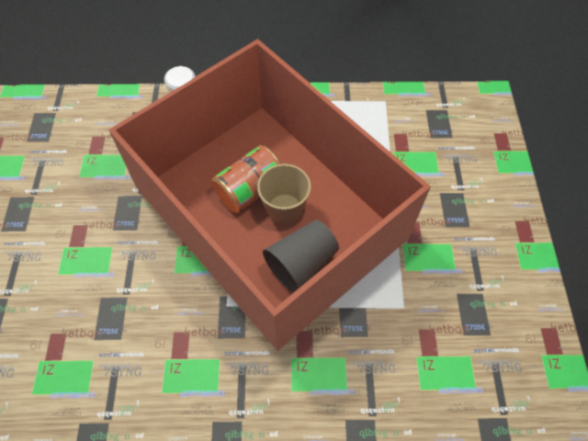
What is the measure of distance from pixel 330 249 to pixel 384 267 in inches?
4.59

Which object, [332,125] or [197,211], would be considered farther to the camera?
[197,211]

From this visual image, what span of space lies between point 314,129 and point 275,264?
0.819 feet

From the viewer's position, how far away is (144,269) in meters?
0.900

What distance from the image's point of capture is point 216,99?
3.110 feet

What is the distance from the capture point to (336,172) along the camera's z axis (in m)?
0.976

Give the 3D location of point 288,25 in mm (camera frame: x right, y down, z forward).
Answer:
(-27, -870, 2379)

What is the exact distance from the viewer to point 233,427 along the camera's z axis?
78.0 cm

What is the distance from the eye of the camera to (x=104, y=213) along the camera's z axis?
0.952m

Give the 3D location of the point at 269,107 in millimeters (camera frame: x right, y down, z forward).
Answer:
(-47, -220, 1034)

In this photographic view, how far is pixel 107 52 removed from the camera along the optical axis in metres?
2.295

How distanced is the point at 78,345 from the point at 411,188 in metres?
0.572

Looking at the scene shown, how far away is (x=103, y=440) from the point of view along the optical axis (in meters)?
0.772

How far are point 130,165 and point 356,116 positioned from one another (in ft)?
1.478

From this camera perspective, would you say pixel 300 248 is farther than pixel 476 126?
No

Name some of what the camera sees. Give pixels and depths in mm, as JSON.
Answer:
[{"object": "cup", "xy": [301, 254], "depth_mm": 819}]

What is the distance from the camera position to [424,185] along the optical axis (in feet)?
2.562

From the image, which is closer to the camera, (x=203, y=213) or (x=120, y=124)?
(x=120, y=124)
